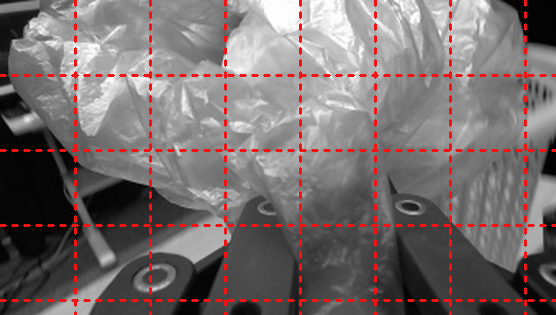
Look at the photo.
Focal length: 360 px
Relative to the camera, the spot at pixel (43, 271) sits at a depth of 1689 mm.
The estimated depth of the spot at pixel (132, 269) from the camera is 65 mm.
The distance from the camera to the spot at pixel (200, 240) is 577 mm.
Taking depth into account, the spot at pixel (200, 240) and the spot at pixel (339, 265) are 537 mm apart.
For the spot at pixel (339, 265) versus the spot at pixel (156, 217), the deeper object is the spot at pixel (156, 217).
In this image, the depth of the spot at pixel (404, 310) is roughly 67 mm.
